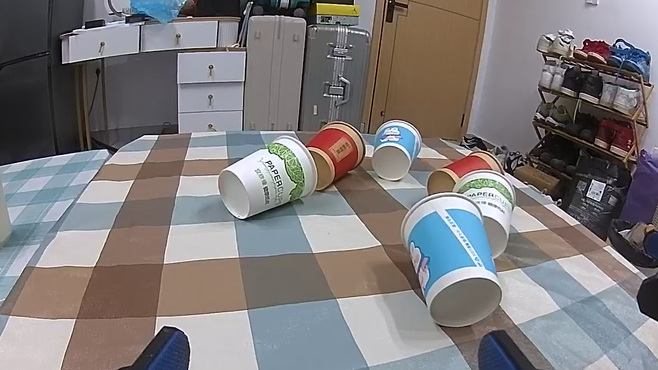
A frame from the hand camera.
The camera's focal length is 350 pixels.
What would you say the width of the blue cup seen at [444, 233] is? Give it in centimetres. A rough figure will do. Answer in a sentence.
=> The breadth of the blue cup seen at [444, 233] is about 6 cm.
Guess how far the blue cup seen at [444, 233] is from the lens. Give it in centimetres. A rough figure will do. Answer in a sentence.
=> The range from the camera to the blue cup seen at [444, 233] is 24 cm.
